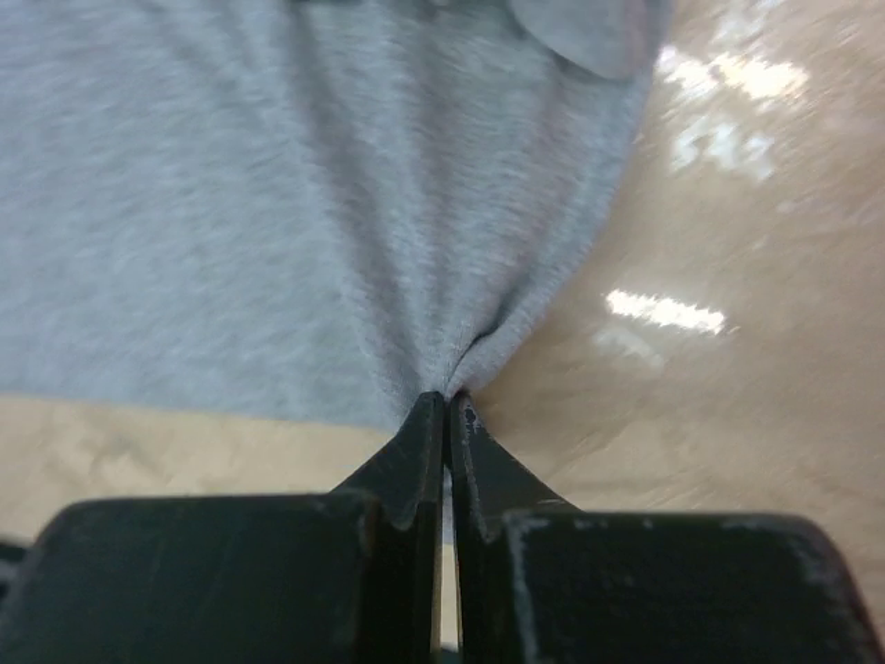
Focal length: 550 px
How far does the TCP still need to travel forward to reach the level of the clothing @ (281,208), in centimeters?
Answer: 6.3
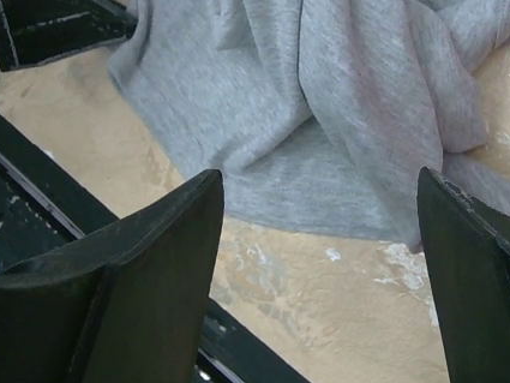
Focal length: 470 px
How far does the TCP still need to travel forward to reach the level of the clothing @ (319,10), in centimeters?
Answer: 8.0
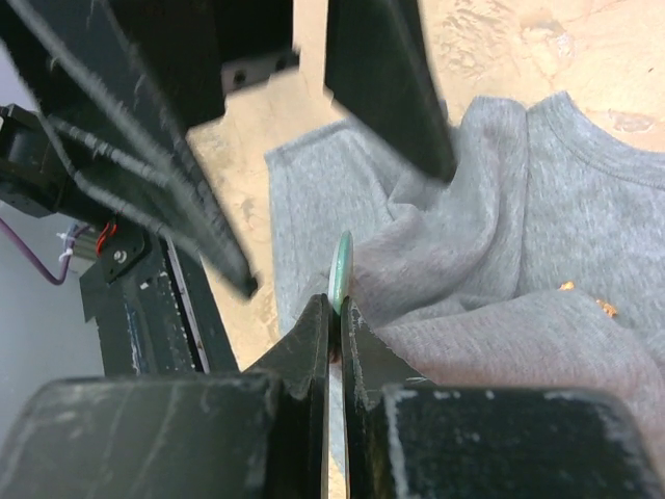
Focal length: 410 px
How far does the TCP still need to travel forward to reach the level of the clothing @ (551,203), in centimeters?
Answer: 10.7
